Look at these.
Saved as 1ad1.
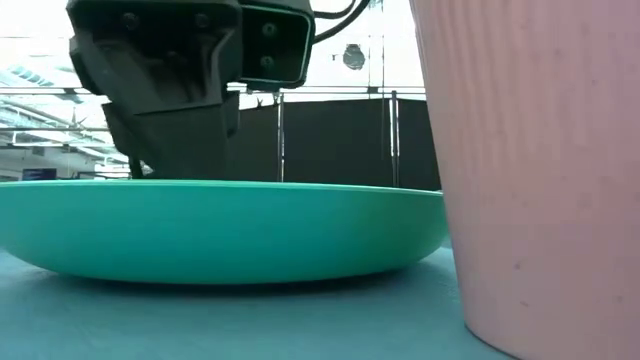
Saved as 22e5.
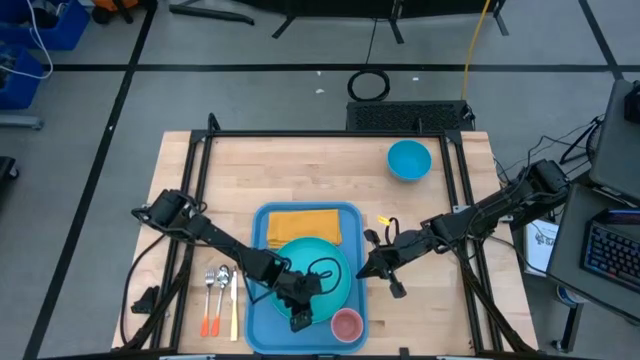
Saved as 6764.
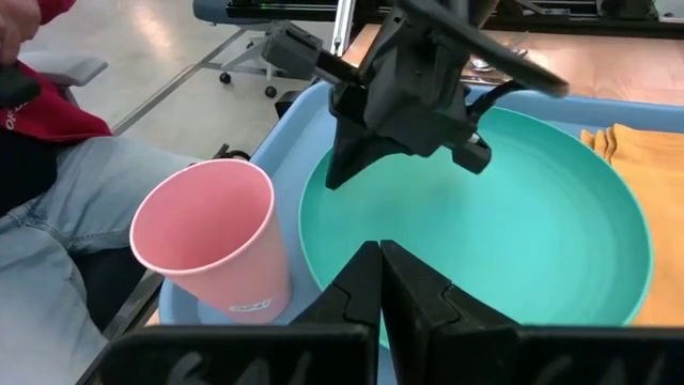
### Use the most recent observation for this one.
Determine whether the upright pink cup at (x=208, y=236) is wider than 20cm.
no

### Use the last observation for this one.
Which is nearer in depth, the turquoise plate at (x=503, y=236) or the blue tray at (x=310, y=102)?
turquoise plate

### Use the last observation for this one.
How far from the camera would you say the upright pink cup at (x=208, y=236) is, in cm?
23.9

